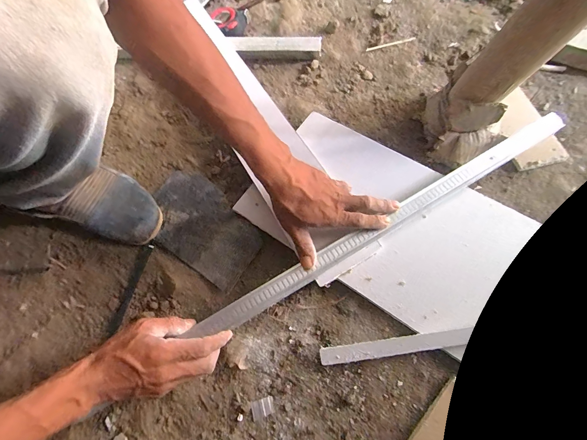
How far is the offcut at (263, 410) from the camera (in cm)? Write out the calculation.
Edges: (250, 409), (273, 401)
Actual size: about 3.0 cm
Apparent size = sqrt((273 - 250)^2 + (409 - 401)^2) = 24 px
Focal length: about 310 px
Depth = focal length * actual size / apparent size = 310 * 3.0 / 24 = 38.8 cm
